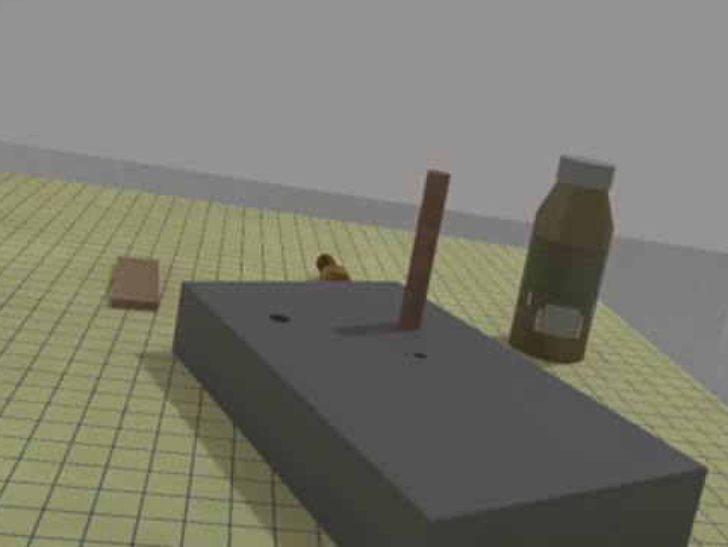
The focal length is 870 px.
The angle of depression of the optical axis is 15°.
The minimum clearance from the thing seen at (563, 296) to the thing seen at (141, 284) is 19 cm.
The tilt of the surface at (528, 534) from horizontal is 90°.
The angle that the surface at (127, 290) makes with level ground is 0°.
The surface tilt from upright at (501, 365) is 90°.
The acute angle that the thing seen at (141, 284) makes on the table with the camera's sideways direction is 77°.
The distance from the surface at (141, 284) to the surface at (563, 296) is 22 cm.
